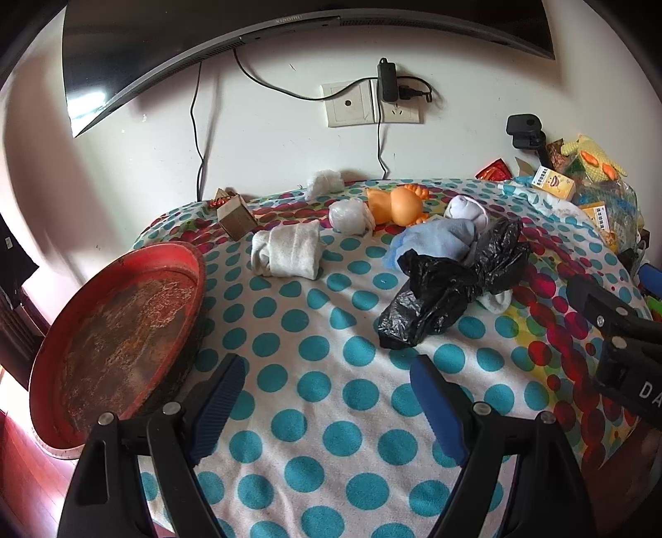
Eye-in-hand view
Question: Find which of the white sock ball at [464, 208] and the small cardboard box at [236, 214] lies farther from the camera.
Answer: the small cardboard box

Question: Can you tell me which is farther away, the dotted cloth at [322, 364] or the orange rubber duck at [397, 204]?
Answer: the orange rubber duck

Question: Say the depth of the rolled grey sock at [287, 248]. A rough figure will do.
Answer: 245mm

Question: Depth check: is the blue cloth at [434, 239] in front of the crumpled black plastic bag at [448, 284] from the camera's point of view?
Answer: nope

